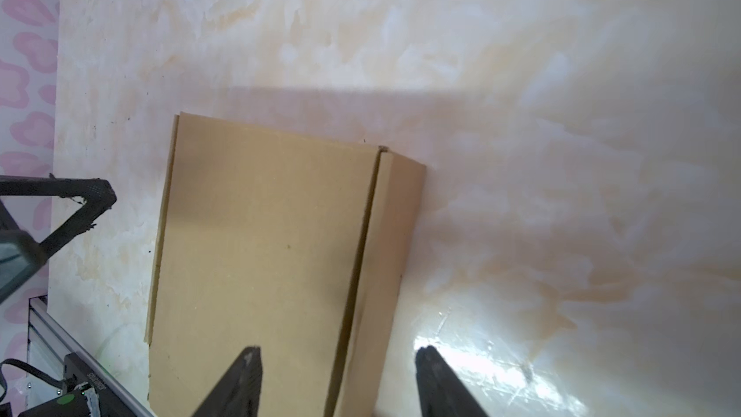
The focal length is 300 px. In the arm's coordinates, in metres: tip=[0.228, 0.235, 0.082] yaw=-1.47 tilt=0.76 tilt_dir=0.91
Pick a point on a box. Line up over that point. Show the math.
Box: pixel (287, 213)
Where the gripper would land: (413, 300)
Error right in the image ≈ -0.041 m
Error up in the image ≈ 0.043 m
Image right, in the arm's axes = (cos(yaw), sin(yaw)) = (cos(-1.47), sin(-1.47)) = (0.101, -0.995)
Image up, in the arm's axes = (-sin(yaw), cos(yaw)) = (0.995, 0.101)
Move = error right · image right + error up · image up = -0.041 · (0.101, -0.995) + 0.043 · (0.995, 0.101) = (0.039, 0.045) m
Goal = tip + move = (0.228, 0.235) + (0.039, 0.045) = (0.267, 0.280) m
Distance to move = √(0.039² + 0.045²) = 0.060 m
Lined up already (within 0.02 m)? 0.060 ≥ 0.02, so no
